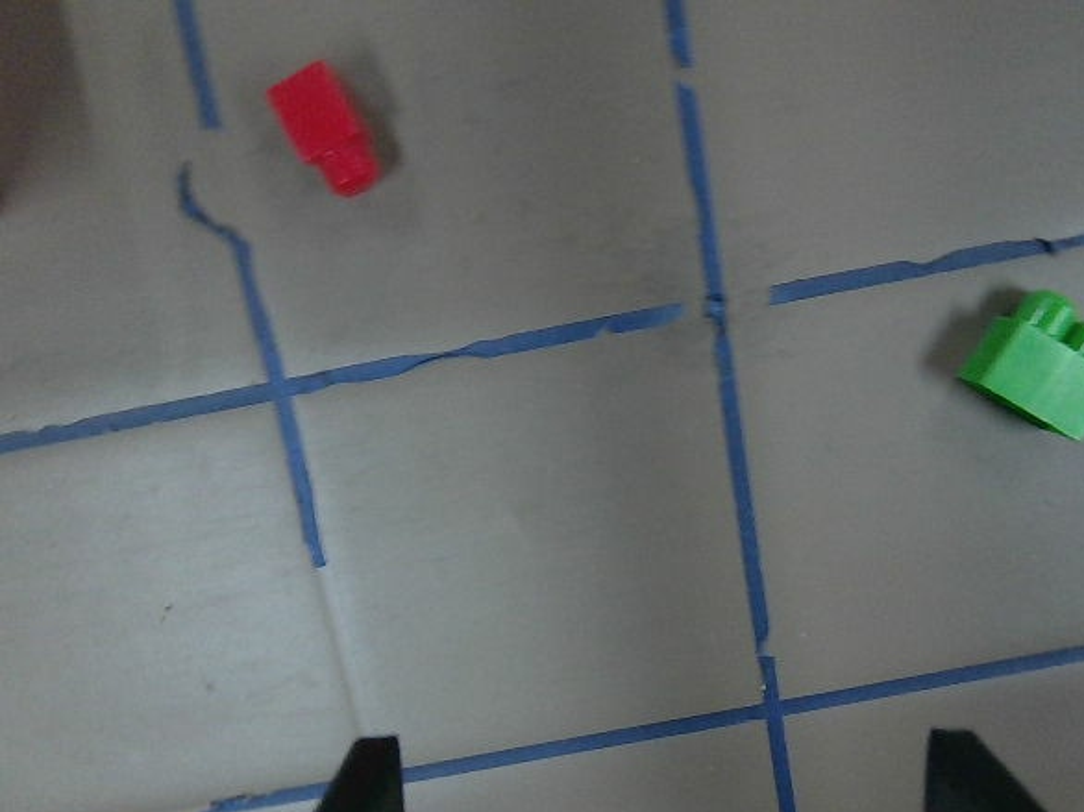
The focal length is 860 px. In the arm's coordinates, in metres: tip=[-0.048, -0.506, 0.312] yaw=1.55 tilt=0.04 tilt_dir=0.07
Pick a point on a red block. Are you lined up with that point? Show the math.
Red block: at (326, 130)
Where the gripper would land: (616, 460)
Offset right in the picture ≈ -0.135 m
Offset up in the picture ≈ 0.168 m
Picture right, in the arm's axes = (cos(yaw), sin(yaw)) = (cos(1.55), sin(1.55)) = (0.021, 1.000)
Picture up, in the arm's axes = (-sin(yaw), cos(yaw)) = (-1.000, 0.021)
Move = offset right * picture right + offset up * picture up = -0.135 * (0.021, 1.000) + 0.168 * (-1.000, 0.021) = (-0.171, -0.131) m
Target = tip + move = (-0.048, -0.506) + (-0.171, -0.131) = (-0.219, -0.637) m
Distance to move = sqrt((-0.171)^2 + (-0.131)^2) = 0.215 m
Lined up (within 0.02 m)? 0.215 >= 0.02, so no
